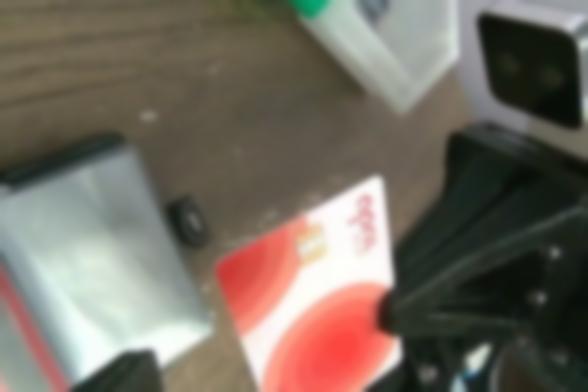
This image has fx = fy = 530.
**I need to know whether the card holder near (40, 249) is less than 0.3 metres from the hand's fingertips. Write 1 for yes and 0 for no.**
1

